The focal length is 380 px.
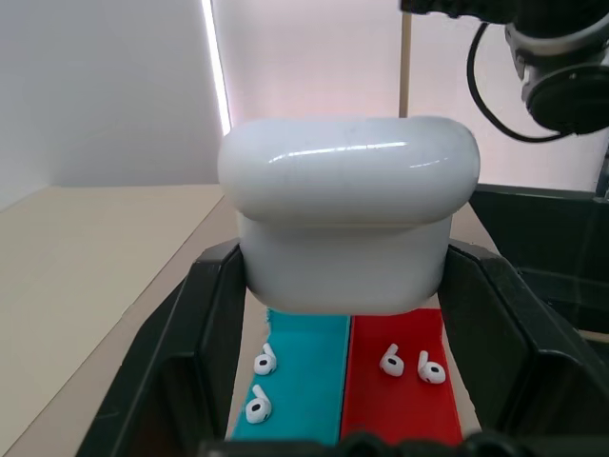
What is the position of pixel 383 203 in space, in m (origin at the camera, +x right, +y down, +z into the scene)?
(0.015, -0.005, 0.072)

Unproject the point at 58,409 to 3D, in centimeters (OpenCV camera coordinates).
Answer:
(-19.2, 14.1, 28.9)

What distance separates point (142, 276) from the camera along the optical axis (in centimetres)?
46.1

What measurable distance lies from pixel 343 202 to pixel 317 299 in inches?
1.24

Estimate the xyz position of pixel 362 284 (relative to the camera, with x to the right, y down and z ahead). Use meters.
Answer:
(0.014, 0.013, 0.090)

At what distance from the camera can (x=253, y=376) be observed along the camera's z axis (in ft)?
0.95

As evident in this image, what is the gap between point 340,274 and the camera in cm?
8.9

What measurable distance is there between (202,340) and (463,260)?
5.9 centimetres

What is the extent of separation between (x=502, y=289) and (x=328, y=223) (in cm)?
3.5

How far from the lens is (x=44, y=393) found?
0.30 meters

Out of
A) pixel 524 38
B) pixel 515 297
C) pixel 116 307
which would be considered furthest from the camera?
pixel 116 307

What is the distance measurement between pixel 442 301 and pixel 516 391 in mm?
34

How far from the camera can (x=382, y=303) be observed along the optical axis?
0.09 meters

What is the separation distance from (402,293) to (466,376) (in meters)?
0.02

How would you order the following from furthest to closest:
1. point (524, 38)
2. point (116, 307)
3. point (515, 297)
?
1. point (116, 307)
2. point (524, 38)
3. point (515, 297)

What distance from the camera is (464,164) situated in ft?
0.23

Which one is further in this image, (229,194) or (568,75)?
(568,75)

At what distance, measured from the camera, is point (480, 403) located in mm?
73

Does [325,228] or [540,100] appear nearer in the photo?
[325,228]

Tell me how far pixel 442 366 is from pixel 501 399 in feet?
0.77

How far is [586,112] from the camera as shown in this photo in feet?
0.79

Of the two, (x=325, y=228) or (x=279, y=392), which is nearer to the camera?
(x=325, y=228)

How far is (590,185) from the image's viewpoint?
0.90 metres
